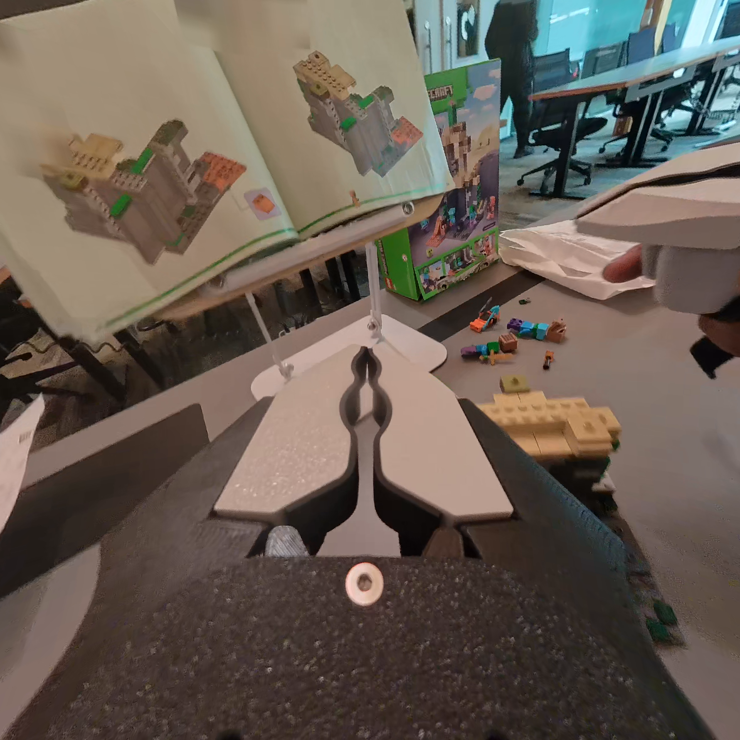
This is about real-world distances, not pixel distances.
The Euclidean distance from point [525, 318] to point [549, 34] measures 661.9 centimeters.
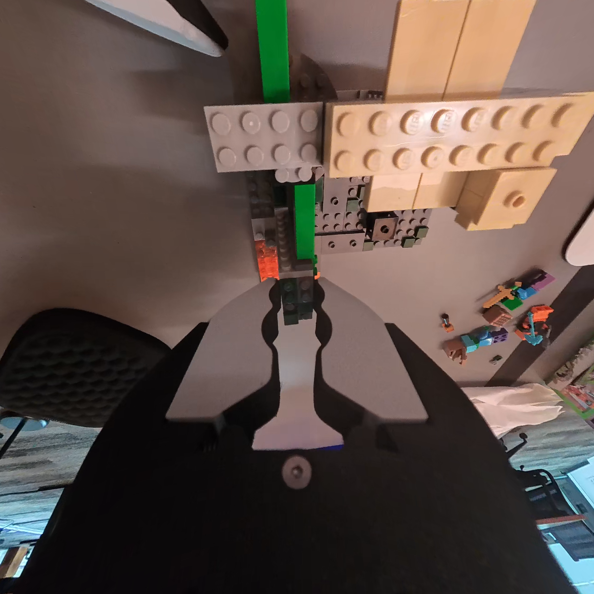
The Euclidean distance from point [324, 238] to point [538, 51] measures 14.6 centimeters.
